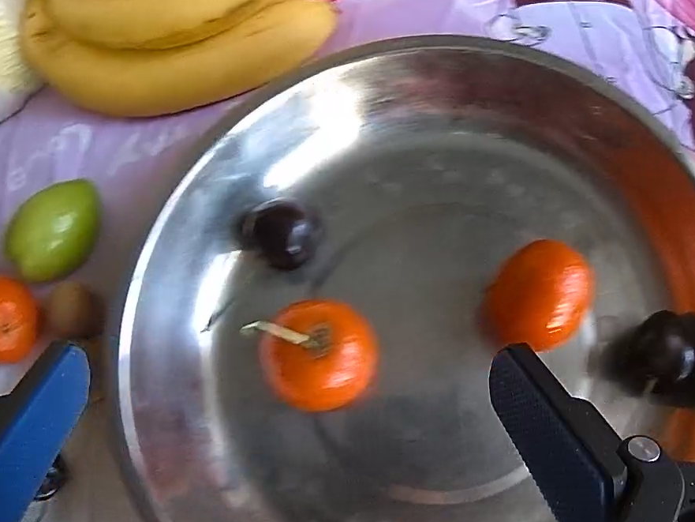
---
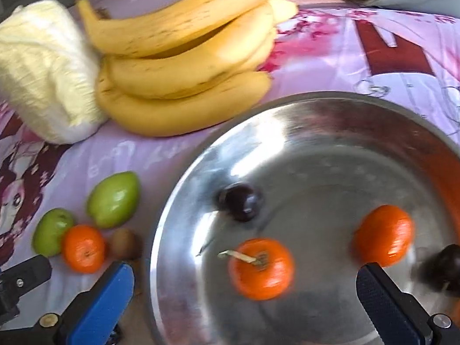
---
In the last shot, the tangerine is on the right.
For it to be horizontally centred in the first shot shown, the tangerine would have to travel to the left.
